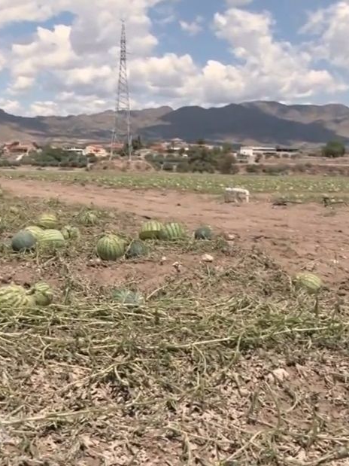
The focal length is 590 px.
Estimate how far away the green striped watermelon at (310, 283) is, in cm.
695.7
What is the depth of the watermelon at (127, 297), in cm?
566.0
